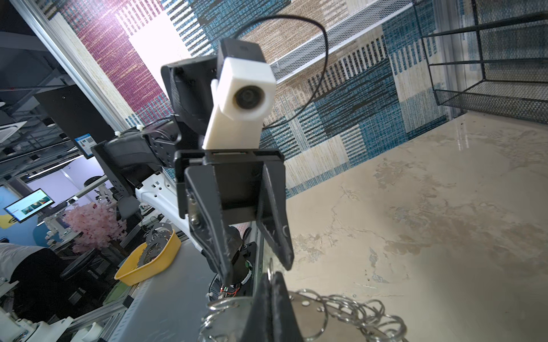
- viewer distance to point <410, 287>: 0.312 m
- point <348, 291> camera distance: 0.353 m
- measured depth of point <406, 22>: 0.557 m
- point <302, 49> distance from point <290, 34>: 0.068 m
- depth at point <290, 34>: 0.568 m
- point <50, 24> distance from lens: 0.567 m
